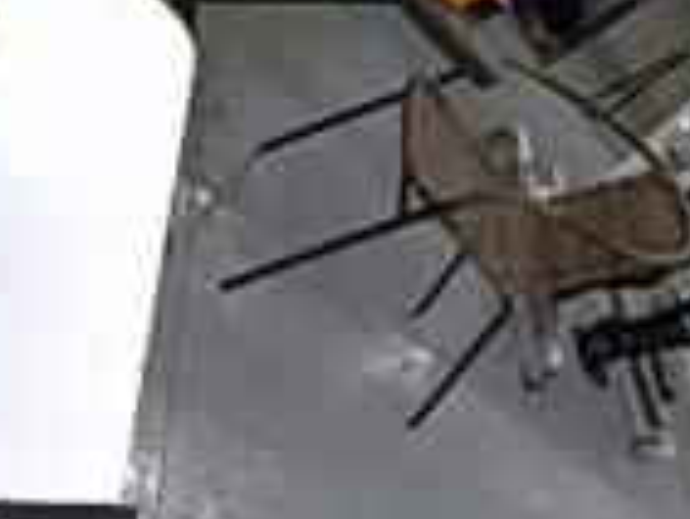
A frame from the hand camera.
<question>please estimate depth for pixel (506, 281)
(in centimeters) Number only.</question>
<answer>206.5</answer>
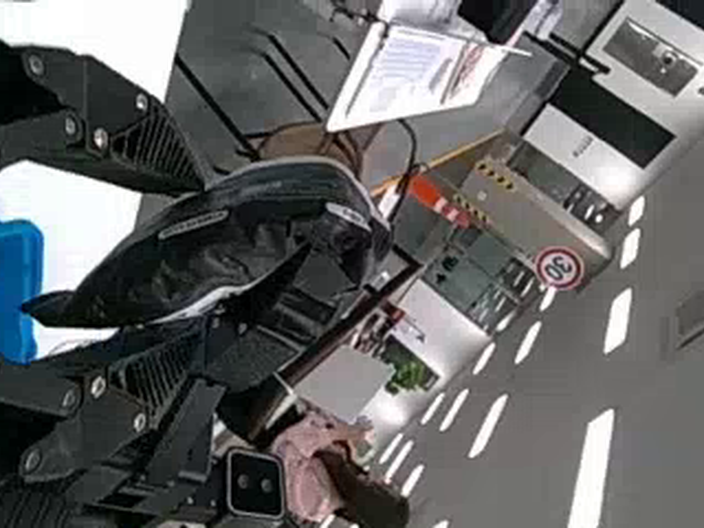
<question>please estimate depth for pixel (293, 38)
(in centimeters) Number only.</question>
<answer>194.2</answer>
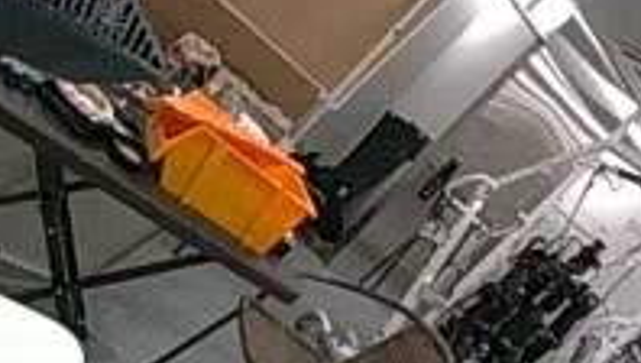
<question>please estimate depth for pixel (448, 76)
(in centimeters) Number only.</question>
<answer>543.7</answer>
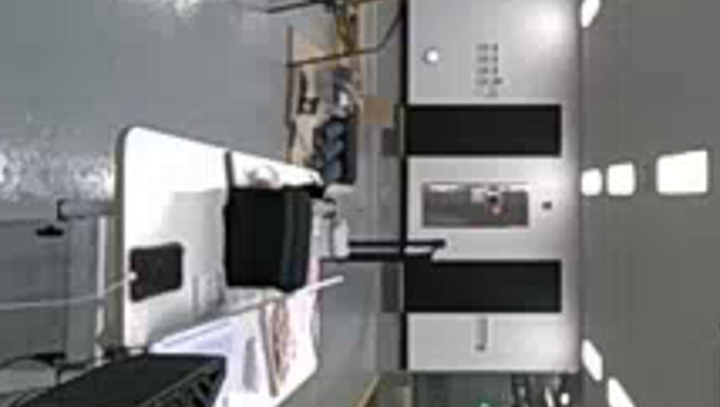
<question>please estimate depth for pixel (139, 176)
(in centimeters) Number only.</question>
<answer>115.8</answer>
